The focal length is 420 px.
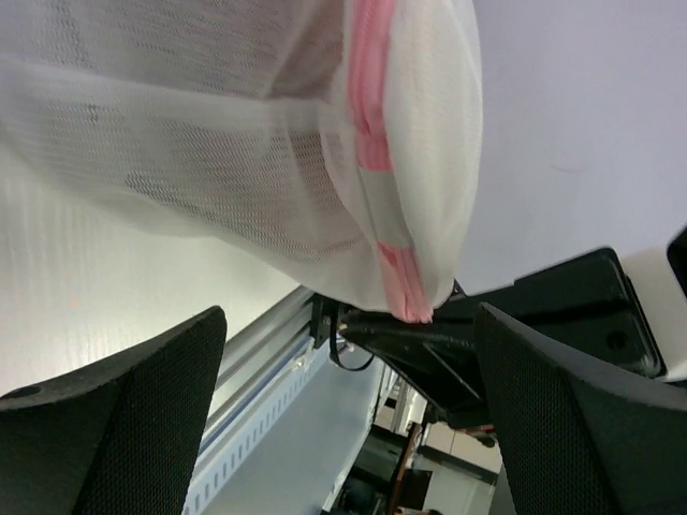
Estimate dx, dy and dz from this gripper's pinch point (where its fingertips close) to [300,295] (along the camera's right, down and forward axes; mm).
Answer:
(-46, 16, 257)

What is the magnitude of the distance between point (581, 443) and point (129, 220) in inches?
7.28

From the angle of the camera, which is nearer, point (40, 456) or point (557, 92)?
point (40, 456)

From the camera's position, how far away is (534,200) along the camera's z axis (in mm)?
701

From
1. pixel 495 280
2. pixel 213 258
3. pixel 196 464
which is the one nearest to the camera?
pixel 213 258

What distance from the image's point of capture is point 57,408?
6.5cm

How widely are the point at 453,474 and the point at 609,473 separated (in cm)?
463.6

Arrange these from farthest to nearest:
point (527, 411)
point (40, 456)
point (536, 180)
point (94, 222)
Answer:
point (536, 180) → point (94, 222) → point (527, 411) → point (40, 456)

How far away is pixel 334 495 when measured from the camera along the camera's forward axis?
83.7 centimetres

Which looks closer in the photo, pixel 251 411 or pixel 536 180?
pixel 251 411

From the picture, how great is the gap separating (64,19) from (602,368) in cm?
18.4

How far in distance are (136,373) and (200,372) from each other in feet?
0.12

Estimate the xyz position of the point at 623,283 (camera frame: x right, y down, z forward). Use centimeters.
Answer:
(12.0, 1.1, 18.2)

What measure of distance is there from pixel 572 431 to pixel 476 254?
72.1 centimetres

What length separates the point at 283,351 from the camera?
0.41m

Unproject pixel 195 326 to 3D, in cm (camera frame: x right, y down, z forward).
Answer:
(-4.4, 1.9, 12.1)

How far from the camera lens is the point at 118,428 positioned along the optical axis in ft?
0.27

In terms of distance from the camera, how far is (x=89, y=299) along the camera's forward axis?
185 millimetres

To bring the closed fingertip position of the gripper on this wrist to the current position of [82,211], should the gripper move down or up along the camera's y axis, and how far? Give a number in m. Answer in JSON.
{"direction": "up", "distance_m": 0.038}

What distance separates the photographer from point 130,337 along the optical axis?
21.4cm

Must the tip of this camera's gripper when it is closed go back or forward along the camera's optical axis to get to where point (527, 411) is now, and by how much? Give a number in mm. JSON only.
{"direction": "back", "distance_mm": 47}

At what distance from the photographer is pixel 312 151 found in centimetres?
13.6

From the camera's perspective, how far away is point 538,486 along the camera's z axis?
97 mm

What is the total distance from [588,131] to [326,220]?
0.64m

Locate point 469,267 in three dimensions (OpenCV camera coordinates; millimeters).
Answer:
(225, 15, 789)

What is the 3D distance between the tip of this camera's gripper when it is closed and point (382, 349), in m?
0.06

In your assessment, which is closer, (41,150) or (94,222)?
(41,150)
